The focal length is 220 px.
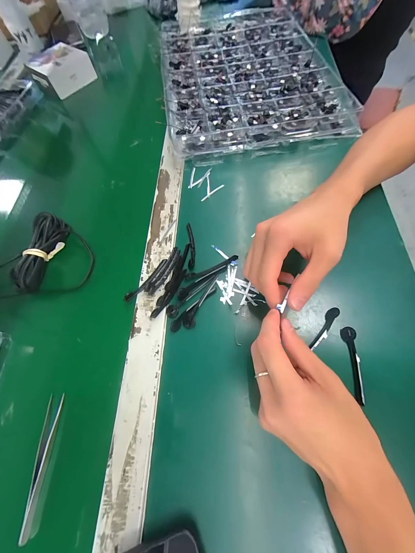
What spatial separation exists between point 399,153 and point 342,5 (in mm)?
455

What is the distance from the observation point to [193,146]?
1.180 ft

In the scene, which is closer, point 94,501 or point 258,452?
point 258,452

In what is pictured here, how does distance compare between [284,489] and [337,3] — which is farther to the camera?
[337,3]

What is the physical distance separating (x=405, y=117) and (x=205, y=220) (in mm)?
290

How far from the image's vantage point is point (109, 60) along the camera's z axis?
26.87 inches

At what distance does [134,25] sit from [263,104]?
0.725m

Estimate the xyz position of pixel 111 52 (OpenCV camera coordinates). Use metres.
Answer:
(-0.291, -0.681, 0.673)

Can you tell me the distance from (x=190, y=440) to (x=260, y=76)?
590mm

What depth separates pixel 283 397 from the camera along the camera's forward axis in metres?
0.162

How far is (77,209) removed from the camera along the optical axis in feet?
3.958

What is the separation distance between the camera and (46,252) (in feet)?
1.004

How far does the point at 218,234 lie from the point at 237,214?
1.78 inches

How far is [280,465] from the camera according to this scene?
0.206 meters

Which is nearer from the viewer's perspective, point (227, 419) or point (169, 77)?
point (227, 419)

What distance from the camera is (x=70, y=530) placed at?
0.458 meters

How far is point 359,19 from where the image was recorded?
47.6 cm

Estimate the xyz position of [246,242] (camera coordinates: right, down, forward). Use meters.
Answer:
(0.053, -0.046, 0.303)

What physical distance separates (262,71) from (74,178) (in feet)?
3.331

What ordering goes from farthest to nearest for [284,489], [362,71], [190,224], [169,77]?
[362,71] → [169,77] → [190,224] → [284,489]

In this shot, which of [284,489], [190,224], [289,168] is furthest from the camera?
[289,168]

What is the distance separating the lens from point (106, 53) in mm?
668

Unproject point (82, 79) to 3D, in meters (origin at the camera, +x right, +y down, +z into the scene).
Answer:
(-0.293, -0.461, 0.518)
